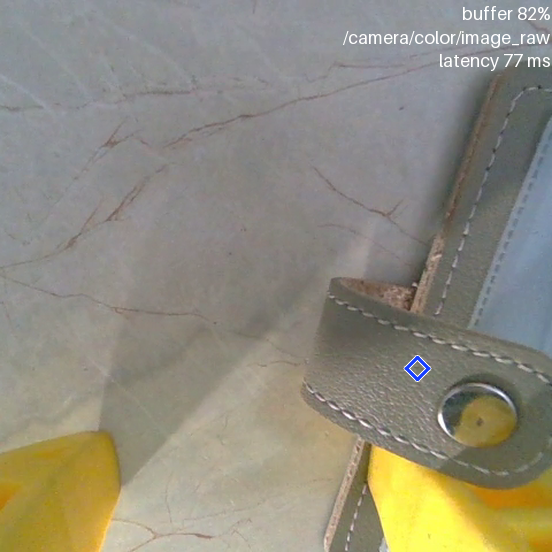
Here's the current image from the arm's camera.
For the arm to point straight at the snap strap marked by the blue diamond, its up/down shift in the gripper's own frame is 32 mm up.
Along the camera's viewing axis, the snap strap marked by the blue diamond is 65 mm out.
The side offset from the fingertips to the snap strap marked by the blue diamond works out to 25 mm to the right.
